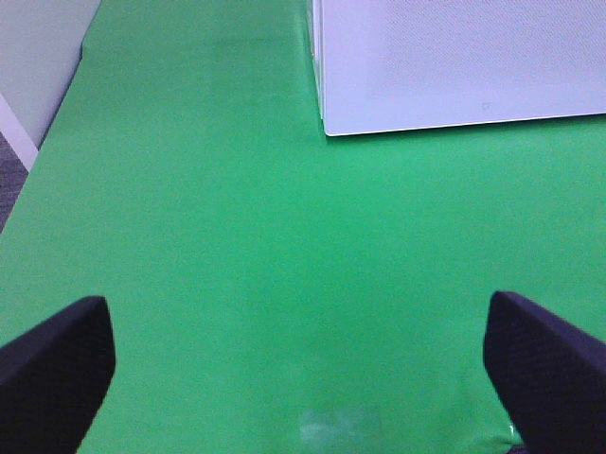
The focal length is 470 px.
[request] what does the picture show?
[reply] it shows two dark gripper fingers over a bare green surface, with part of a pale grey boxy thing at the top right.
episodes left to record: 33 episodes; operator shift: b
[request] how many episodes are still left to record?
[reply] 33 episodes
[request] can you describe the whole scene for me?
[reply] a mostly empty green surface fills the view, with a faint pale reflection near the bottom. a plain whitish-grey boxy object or panel sits at the top right, cut off by the edge of the photo. two dark, blurry gripper fingers poke in from the lower left and lower right.
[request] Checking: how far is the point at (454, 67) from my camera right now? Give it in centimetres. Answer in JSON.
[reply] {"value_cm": 49.2}
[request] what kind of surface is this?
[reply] it's a flat, plain green surface with a slight sheen.
